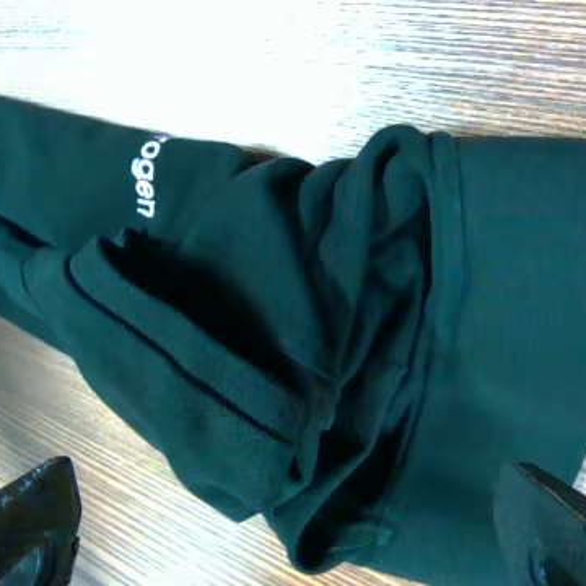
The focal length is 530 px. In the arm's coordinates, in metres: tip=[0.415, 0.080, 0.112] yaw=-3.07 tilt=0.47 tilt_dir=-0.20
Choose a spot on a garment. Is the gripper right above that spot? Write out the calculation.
Garment: pixel (342, 323)
Going straight down, the gripper lands at: (431, 311)
Gap right in the image: about -0.024 m
Gap up in the image: about -0.001 m
Image right, in the arm's axes = (cos(yaw), sin(yaw)) = (cos(-3.07), sin(-3.07)) = (-0.997, -0.072)
Image up, in the arm's axes = (-sin(yaw), cos(yaw)) = (0.072, -0.997)
Move = gap right * image right + gap up * image up = -0.024 * (-0.997, -0.072) + (-0.001) * (0.072, -0.997) = (0.024, 0.003) m
Target = tip + move = (0.415, 0.080) + (0.024, 0.003) = (0.439, 0.083) m
Length of the move = sqrt(0.024^2 + 0.003^2) = 0.024 m
Lined up (within 0.02 m)? 0.024 >= 0.02, so no
